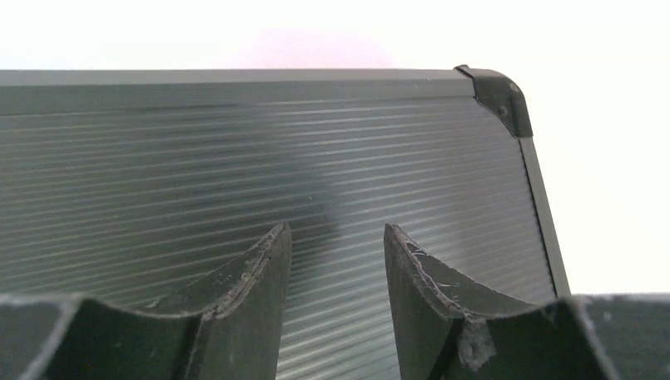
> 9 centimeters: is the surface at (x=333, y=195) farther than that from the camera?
yes
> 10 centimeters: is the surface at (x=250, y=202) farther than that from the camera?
yes
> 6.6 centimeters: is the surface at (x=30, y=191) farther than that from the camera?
yes
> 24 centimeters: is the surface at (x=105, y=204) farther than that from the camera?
no
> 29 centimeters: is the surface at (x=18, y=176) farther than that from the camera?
no
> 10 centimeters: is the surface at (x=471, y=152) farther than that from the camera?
yes
